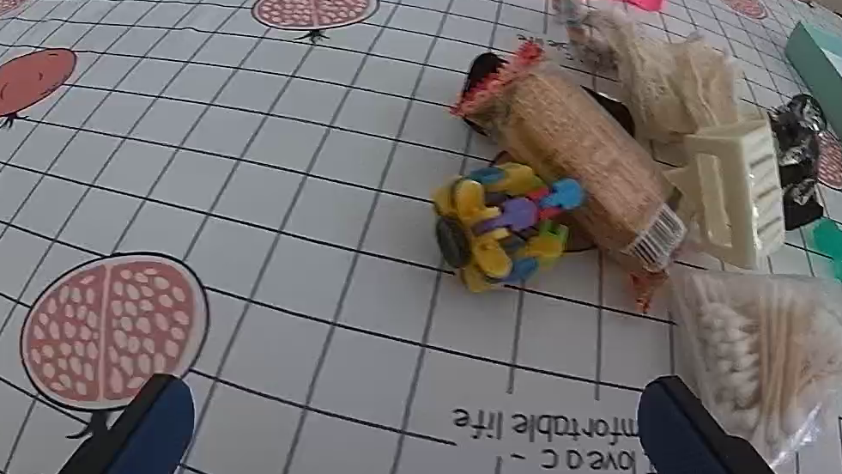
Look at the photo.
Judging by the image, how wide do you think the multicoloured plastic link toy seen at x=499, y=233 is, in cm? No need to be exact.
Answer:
5
